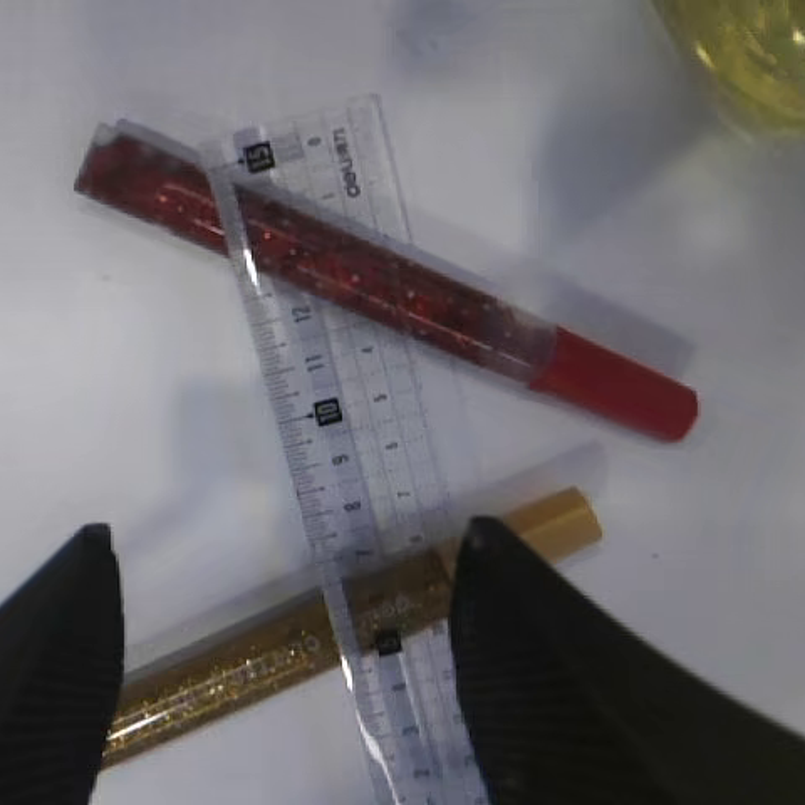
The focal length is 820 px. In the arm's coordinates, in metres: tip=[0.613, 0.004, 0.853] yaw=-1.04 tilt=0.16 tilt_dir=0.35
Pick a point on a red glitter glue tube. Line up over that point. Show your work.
Red glitter glue tube: at (381, 285)
Going straight down, the gripper lands at: (271, 418)
Offset right in the image ≈ 0.021 m
Offset up in the image ≈ 0.030 m
Image right, in the arm's axes = (cos(yaw), sin(yaw)) = (cos(-1.04), sin(-1.04)) = (0.506, -0.862)
Image up, in the arm's axes = (-sin(yaw), cos(yaw)) = (0.862, 0.506)
Move = offset right × image right + offset up × image up = 0.021 × (0.506, -0.862) + 0.030 × (0.862, 0.506) = (0.036, -0.003) m
Goal = tip + move = (0.613, 0.004) + (0.036, -0.003) = (0.649, 0.001) m
Distance to move = √(0.036² + (-0.003)²) = 0.036 m
Already lined up (within 0.02 m)? 0.036 ≥ 0.02, so no
